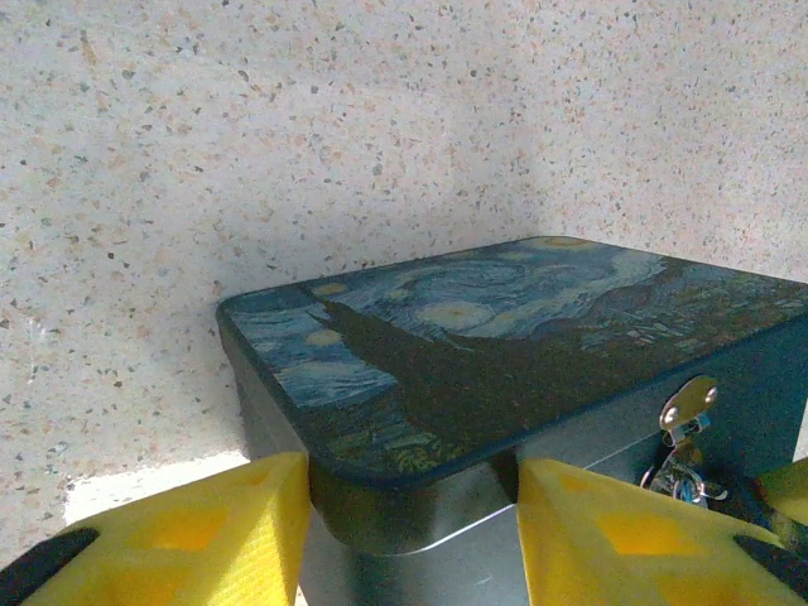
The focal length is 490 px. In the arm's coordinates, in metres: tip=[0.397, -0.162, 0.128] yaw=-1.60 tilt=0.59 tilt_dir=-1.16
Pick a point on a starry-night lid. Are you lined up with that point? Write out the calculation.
Starry-night lid: at (410, 366)
Spot straight below the gripper: (410, 482)
Error right in the picture ≈ 0.016 m
Error up in the picture ≈ 0.013 m
Picture right, in the arm's axes = (cos(yaw), sin(yaw)) = (cos(-1.60), sin(-1.60)) = (-0.029, -1.000)
Picture up, in the arm's axes = (-sin(yaw), cos(yaw)) = (1.000, -0.029)
Move = error right × picture right + error up × picture up = 0.016 × (-0.029, -1.000) + 0.013 × (1.000, -0.029) = (0.013, -0.016) m
Target = tip + move = (0.397, -0.162) + (0.013, -0.016) = (0.410, -0.178) m
Distance to move = √(0.013² + (-0.016)²) = 0.021 m
Lined up (within 0.02 m)? 0.021 ≥ 0.02, so no
